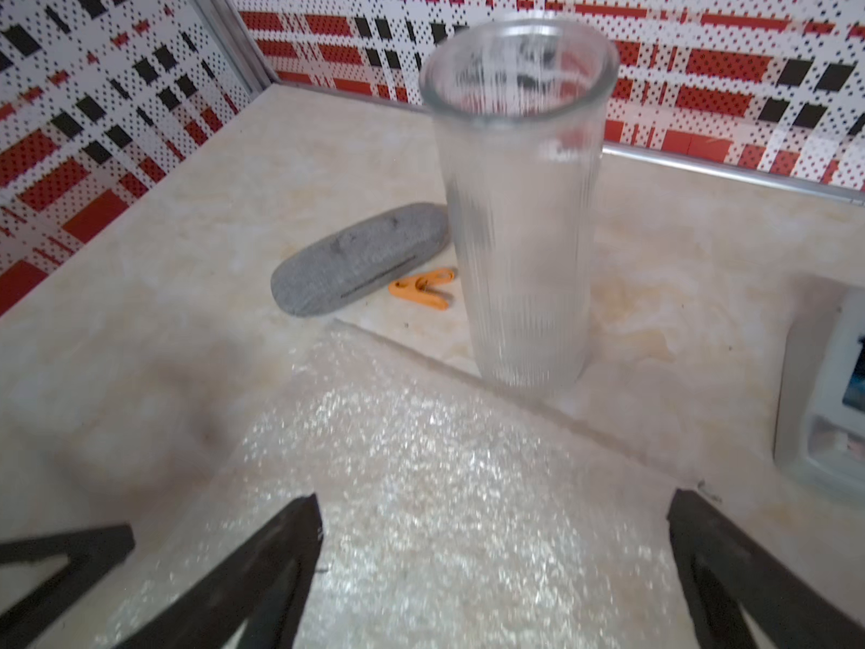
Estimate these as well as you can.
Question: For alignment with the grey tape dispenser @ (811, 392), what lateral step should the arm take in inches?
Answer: Right 7.7 in

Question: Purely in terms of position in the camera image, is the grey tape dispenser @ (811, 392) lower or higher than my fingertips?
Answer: Higher

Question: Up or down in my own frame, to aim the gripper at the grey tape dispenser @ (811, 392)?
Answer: Down

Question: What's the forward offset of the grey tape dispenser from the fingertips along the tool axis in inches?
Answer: 4.7 in

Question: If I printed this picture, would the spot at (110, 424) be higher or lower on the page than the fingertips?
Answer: Higher

